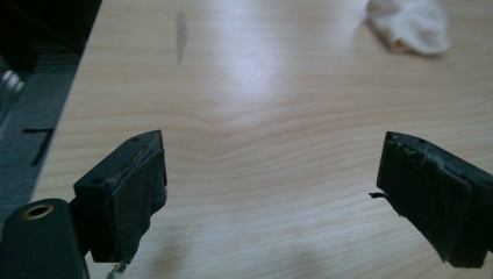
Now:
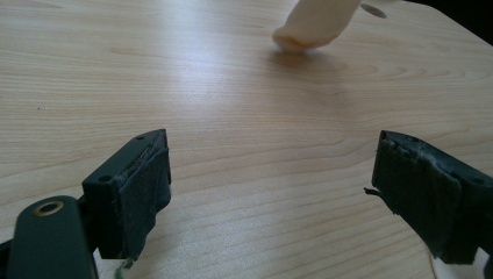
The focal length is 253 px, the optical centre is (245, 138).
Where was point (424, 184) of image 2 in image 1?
on the gripper
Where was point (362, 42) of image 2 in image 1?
[459, 23]
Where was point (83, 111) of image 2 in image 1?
[281, 76]
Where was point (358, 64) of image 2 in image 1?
[461, 42]
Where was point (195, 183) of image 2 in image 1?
[367, 120]
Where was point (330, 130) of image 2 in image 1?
[451, 92]
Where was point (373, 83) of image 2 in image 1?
[480, 56]
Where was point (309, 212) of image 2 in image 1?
[452, 143]
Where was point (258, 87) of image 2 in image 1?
[384, 62]
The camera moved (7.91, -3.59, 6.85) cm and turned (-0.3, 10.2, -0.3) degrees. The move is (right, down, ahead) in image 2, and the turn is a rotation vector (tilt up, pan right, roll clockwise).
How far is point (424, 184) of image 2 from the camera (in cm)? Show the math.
In image 1: it moves with the camera, so can't triangulate
Depth by eye: about 7.2 cm
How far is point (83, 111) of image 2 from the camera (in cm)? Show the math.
In image 1: (281, 76)
Lens distortion: small
Without the rotation = (281, 76) rotated by (0.3, -10.2, 0.3) degrees = (236, 75)
Parallax in x = 236 - 83 = 153 px
Pixels from centre = 236 - 245 = -9 px
Depth = (focal length * move right - pixels from centre * move ahead) / parallax = (253 * 7.91 - (-9) * 6.85) / 153 = (2001.23 - (-61.65)) / 153 = 2062.88 / 153 = 13.5 cm
